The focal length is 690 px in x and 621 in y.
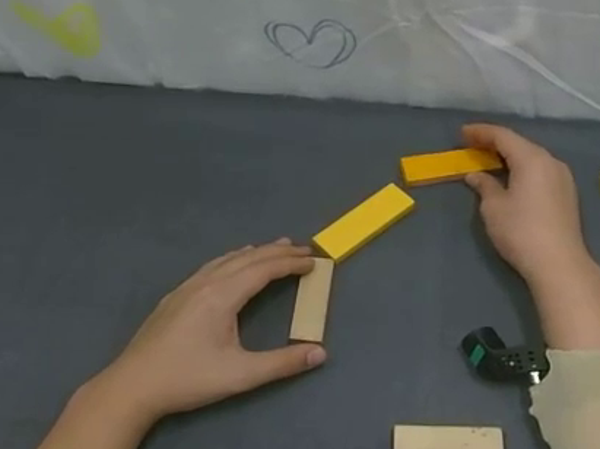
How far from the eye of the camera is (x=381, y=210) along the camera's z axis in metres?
0.577

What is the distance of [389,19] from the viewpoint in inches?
21.04

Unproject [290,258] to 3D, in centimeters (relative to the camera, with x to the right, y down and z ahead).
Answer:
(-0.6, 2.8, 53.6)

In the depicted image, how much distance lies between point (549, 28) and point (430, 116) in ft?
0.558

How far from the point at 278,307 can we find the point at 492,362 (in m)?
0.167

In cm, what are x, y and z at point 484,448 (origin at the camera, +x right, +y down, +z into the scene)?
(12.7, 16.9, 47.5)

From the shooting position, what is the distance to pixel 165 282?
0.575 meters

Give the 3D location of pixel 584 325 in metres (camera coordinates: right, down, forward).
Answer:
(0.198, 0.078, 0.470)

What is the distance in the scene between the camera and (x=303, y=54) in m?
0.607

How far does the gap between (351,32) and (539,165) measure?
199 millimetres

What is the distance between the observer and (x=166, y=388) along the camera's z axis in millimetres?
475

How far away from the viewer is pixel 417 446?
0.483 metres

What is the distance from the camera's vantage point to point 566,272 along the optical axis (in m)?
0.489

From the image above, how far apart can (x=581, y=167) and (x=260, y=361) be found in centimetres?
33.3

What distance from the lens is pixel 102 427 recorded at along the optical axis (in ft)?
1.530

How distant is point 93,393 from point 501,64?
16.78 inches

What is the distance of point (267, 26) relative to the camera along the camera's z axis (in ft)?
1.903

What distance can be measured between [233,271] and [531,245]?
8.67 inches
